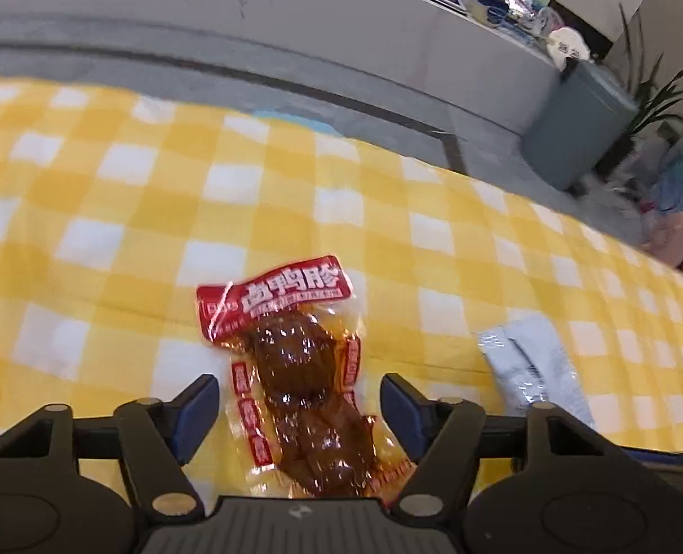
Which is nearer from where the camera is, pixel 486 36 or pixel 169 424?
pixel 169 424

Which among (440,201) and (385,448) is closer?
(385,448)

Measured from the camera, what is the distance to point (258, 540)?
0.052m

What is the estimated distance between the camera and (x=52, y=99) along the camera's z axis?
0.691 feet

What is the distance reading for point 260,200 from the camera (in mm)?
220

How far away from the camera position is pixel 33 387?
0.129 metres

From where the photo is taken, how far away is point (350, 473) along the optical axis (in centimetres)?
14.7

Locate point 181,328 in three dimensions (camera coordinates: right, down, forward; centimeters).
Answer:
(-6.7, 2.2, 16.7)

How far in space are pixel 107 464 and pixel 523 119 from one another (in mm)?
1493

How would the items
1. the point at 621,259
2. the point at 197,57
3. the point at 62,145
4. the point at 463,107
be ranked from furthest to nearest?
the point at 463,107 → the point at 197,57 → the point at 621,259 → the point at 62,145

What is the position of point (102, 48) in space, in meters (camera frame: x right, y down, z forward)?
(-0.653, -0.653, 0.914)

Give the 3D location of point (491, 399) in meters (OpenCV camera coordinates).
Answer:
(0.079, 0.063, 0.203)

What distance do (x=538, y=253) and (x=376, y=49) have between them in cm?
107.6

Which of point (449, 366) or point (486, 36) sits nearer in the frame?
point (449, 366)

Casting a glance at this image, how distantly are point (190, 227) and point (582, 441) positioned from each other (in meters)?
0.184

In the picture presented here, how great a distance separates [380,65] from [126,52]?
74.9 cm

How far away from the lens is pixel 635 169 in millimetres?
1655

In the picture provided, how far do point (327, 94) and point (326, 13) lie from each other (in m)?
0.259

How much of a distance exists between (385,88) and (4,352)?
1.260 m

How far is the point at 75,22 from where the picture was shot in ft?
3.125

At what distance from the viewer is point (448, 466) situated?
7.2 centimetres

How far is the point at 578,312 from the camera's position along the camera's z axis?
0.269 metres

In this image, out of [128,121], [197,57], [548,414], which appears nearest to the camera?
[548,414]
